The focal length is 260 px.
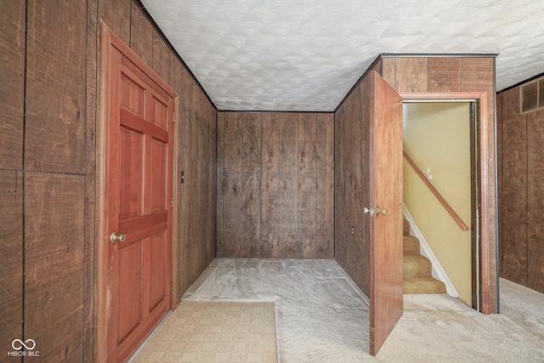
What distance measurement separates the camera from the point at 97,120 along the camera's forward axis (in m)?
1.35

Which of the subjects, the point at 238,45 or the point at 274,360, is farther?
the point at 238,45

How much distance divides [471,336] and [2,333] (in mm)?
2761

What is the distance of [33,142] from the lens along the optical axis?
0.99 metres

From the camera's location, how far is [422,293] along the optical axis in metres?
2.74

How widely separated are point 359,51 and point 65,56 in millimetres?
2169

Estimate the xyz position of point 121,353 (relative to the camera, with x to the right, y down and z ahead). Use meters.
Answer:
(-0.93, 1.07, 1.59)

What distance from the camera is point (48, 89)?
105 cm

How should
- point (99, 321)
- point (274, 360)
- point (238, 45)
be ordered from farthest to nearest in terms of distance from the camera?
point (238, 45) → point (274, 360) → point (99, 321)

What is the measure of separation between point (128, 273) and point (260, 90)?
8.43 ft

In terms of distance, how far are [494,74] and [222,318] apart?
3.37 metres

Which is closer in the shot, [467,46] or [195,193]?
[467,46]

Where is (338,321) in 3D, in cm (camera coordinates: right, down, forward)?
(57, 120, 219)

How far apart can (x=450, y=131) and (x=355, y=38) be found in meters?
1.55

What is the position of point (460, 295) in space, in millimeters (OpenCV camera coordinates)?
(1923, 1163, 2615)

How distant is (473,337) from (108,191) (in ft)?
8.96

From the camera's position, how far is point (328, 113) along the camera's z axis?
4.26m

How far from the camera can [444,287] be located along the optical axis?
276 cm

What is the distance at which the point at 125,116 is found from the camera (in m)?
1.59

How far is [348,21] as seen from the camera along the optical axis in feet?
6.22

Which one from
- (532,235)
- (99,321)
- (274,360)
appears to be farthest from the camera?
(532,235)

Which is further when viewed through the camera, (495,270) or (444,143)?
(444,143)

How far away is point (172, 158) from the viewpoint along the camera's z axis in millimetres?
2309
